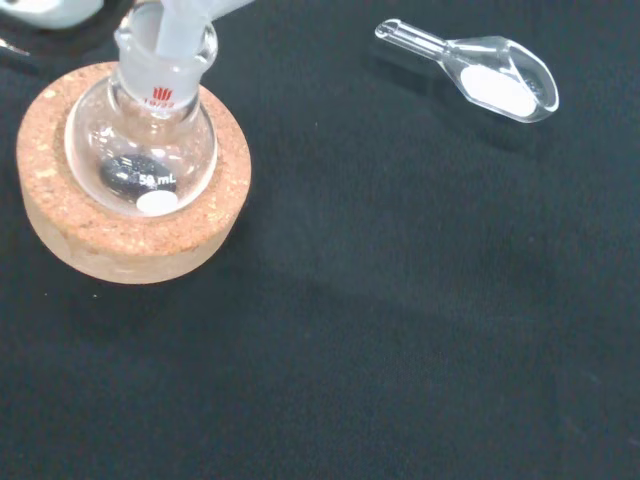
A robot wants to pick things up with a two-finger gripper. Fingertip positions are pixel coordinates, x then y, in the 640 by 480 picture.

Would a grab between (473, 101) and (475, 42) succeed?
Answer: Yes

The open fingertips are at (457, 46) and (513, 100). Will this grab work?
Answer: No

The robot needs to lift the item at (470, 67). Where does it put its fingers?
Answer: [[457, 113], [476, 25]]

